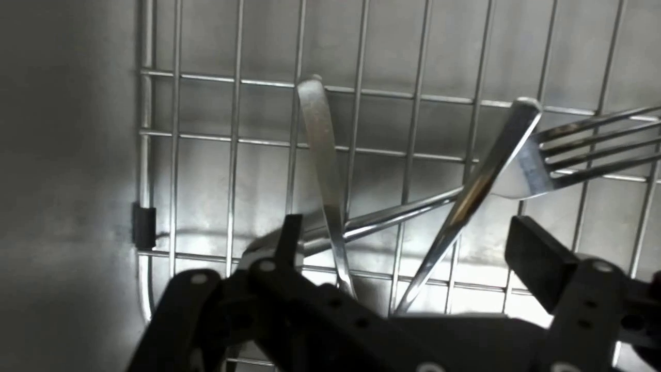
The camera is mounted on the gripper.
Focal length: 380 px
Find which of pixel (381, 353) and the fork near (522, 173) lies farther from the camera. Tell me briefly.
The fork near (522, 173) is deeper.
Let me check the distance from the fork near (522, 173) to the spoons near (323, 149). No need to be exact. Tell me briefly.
Straight line: 9 cm.
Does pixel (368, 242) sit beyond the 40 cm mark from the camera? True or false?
false
